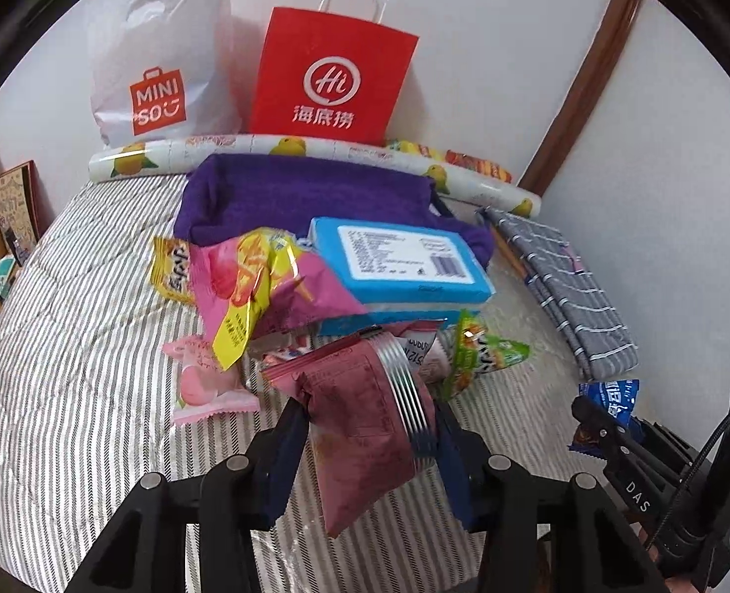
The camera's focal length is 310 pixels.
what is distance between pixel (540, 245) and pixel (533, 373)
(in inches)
11.4
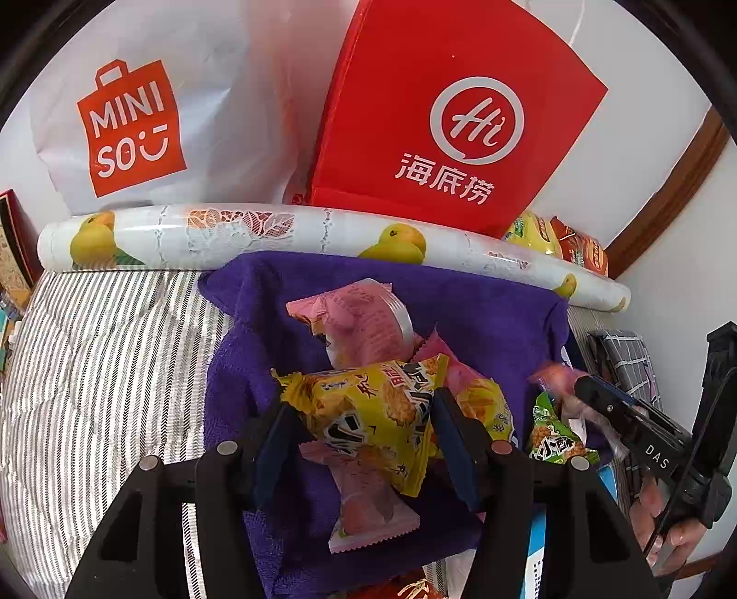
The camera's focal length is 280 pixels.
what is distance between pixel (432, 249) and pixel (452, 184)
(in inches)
2.8
